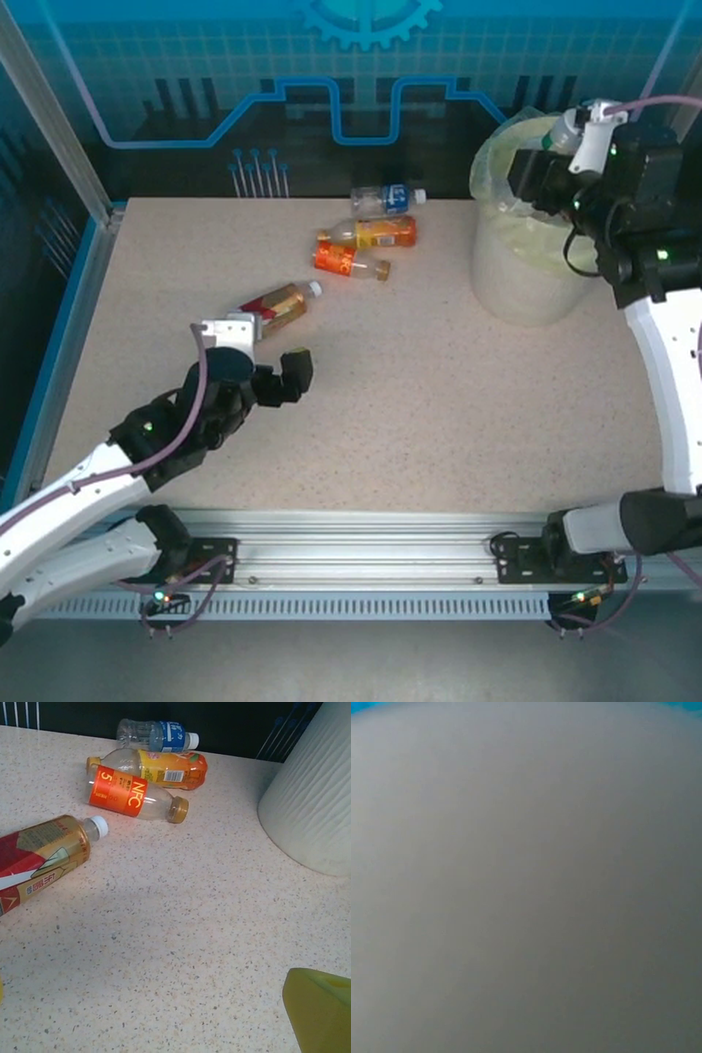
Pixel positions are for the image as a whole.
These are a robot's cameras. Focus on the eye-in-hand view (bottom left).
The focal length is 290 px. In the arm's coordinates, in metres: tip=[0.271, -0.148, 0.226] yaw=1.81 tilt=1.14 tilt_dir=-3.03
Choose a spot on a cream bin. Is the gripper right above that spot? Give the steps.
Cream bin: at (324, 797)
Where the gripper would land: (79, 1050)
Offset right in the image: about 0.295 m
Offset up in the image: about 0.312 m
Image right, in the arm's axes = (cos(yaw), sin(yaw)) = (cos(1.81), sin(1.81)) = (-0.237, 0.972)
Image up, in the arm's axes = (-sin(yaw), cos(yaw)) = (-0.972, -0.237)
Move = offset right * image right + offset up * image up = 0.295 * (-0.237, 0.972) + 0.312 * (-0.972, -0.237) = (-0.373, 0.213) m
Goal = tip + move = (0.271, -0.148) + (-0.373, 0.213) = (-0.102, 0.065) m
Distance to move = sqrt((-0.373)^2 + 0.213^2) = 0.430 m
Lined up (within 0.02 m)? 0.430 >= 0.02, so no
